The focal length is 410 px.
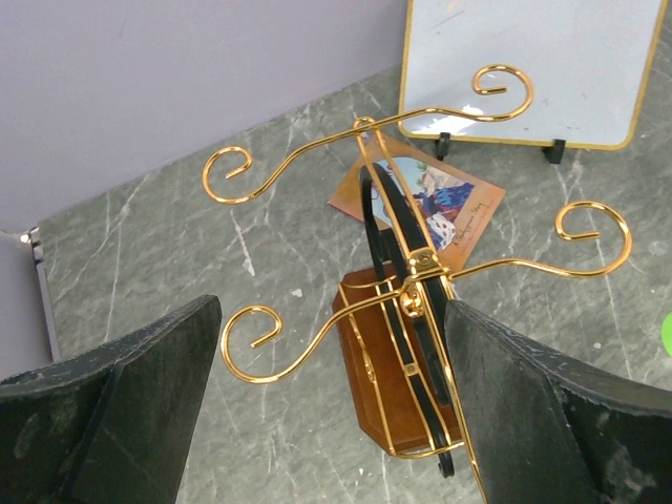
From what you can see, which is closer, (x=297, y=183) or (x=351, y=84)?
(x=297, y=183)

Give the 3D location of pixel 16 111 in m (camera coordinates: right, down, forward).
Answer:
(-0.354, -0.159, 0.452)

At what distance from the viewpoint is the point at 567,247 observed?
20.27 inches

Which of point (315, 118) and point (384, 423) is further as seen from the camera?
point (315, 118)

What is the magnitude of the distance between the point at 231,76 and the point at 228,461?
1.567 feet

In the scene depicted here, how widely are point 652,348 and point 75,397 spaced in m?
0.576

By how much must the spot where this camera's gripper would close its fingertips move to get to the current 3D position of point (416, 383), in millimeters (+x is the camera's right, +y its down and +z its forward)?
(87, 120, 293)

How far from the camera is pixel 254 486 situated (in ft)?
1.523

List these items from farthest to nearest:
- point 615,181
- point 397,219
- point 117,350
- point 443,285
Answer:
1. point 615,181
2. point 397,219
3. point 443,285
4. point 117,350

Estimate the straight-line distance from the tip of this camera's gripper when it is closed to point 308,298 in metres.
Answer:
0.383

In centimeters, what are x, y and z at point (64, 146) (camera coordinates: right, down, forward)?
(-34.5, -13.8, 51.9)

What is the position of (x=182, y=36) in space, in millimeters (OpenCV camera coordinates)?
(-172, -246, 458)

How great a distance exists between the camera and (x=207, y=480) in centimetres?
47.2

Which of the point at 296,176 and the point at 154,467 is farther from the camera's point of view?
the point at 296,176

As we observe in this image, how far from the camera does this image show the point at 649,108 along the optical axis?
0.565 metres

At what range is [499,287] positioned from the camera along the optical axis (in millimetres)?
508

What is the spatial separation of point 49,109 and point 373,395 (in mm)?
494

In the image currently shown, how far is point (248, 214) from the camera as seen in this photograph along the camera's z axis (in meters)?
0.577

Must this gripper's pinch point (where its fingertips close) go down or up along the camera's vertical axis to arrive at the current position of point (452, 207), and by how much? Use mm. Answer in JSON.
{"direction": "up", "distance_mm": 81}

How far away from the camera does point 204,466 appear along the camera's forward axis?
1.564 ft

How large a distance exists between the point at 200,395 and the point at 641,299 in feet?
1.775

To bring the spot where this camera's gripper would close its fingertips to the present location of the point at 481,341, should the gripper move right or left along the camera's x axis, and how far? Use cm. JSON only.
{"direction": "right", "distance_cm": 3.9}

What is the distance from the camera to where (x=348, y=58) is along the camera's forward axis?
1.923ft

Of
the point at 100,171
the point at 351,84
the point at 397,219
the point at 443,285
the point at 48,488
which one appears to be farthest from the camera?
the point at 351,84

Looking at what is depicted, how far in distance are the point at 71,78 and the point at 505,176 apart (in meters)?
0.539

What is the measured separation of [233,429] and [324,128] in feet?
1.403

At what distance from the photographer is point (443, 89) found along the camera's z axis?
21.16 inches
